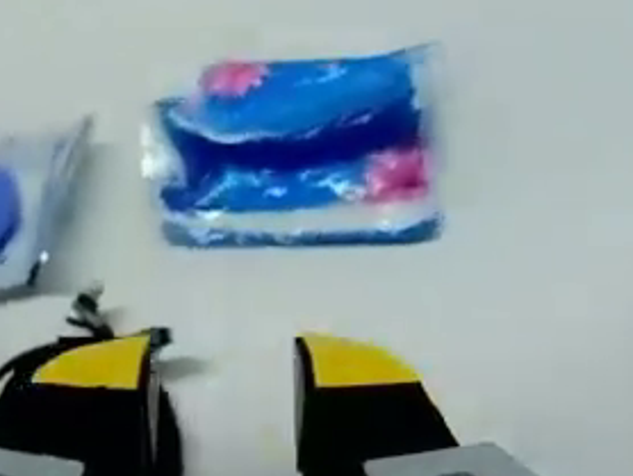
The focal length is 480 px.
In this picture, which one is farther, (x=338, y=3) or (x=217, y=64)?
(x=338, y=3)

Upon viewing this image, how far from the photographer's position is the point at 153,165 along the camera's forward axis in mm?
218

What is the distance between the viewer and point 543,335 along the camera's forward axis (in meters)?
0.159

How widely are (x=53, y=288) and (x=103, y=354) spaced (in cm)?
15.8

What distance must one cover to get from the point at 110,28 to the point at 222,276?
0.869ft

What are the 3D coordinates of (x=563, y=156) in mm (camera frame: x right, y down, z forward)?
(109, -28, 190)

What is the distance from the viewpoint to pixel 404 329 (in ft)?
0.575

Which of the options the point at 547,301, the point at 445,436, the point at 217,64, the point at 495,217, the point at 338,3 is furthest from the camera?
the point at 338,3

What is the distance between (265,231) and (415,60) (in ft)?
0.311

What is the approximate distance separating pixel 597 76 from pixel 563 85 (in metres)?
0.021

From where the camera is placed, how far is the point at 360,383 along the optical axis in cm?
9.4

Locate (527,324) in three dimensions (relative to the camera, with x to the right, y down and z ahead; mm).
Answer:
(77, 34, 163)

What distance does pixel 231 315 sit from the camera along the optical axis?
19.4 cm

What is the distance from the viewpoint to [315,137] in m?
0.201

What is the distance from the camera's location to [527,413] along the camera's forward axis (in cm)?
14.8

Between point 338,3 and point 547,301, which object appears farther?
point 338,3

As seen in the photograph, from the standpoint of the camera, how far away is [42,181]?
24.5 cm

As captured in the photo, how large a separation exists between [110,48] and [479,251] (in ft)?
0.988

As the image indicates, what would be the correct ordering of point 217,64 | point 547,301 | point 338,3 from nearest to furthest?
point 547,301
point 217,64
point 338,3

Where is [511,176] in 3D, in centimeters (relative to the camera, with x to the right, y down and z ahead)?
(8.3, -2.1, 19.2)

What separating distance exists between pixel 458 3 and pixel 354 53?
2.87 inches

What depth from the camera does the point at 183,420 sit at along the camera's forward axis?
17.5 centimetres

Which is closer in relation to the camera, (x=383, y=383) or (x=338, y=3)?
(x=383, y=383)
